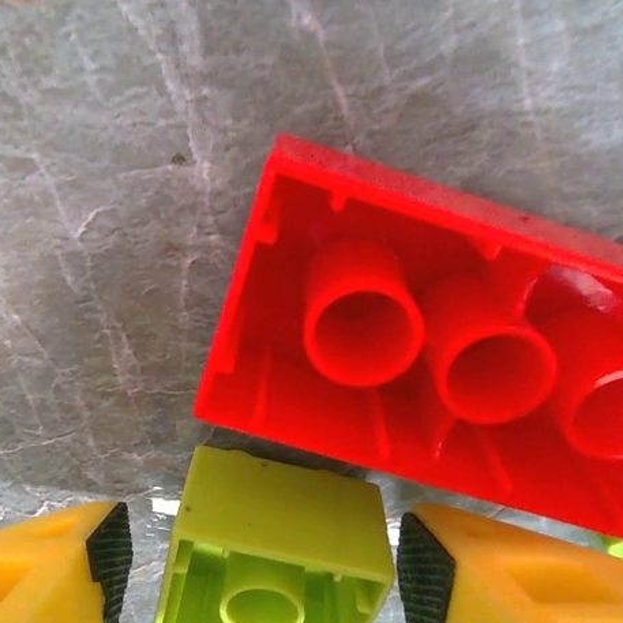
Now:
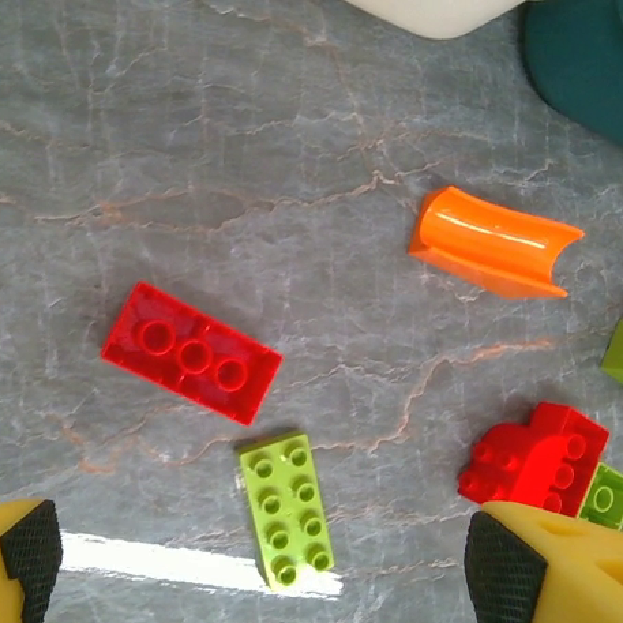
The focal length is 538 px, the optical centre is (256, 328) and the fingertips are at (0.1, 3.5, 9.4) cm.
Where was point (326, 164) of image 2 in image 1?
out of view
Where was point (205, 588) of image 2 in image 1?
out of view
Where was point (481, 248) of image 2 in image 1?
out of view
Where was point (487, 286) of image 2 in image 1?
out of view
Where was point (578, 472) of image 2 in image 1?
out of view
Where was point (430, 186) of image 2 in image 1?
out of view
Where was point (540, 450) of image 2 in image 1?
out of view
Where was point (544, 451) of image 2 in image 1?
out of view
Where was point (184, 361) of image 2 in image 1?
[459, 393]
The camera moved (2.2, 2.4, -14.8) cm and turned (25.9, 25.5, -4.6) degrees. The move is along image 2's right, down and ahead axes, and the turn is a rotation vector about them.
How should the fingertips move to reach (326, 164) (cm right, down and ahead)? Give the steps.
In image 1: out of view, so can't triangulate
Depth ≈ 24.2 cm
Right of the camera = (x - centre x) × depth / focal length = (326 - 256) × 24.2 / 538 = 3.1 cm
Down from the camera = (y - centre y) × depth / focal length = (164 - 328) × 24.2 / 538 = -7.4 cm
Offset = (right, down, depth) - fingertips = (3.1, -7.4, 24.2) - (0.1, 3.5, 9.4) = (3.0, -10.9, 14.8) cm
Between the fingers? no
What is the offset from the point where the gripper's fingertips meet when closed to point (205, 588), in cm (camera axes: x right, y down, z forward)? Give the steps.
In image 1: out of view, so can't triangulate
Depth ≈ 22.9 cm
Right of the camera = (x - centre x) × depth / focal length = (205 - 256) × 22.9 / 538 = -2.2 cm
Down from the camera = (y - centre y) × depth / focal length = (588 - 328) × 22.9 / 538 = 11.1 cm
Offset = (right, down, depth) - fingertips = (-2.2, 11.1, 22.9) - (0.1, 3.5, 9.4) = (-2.3, 7.6, 13.5) cm
Between the fingers? no
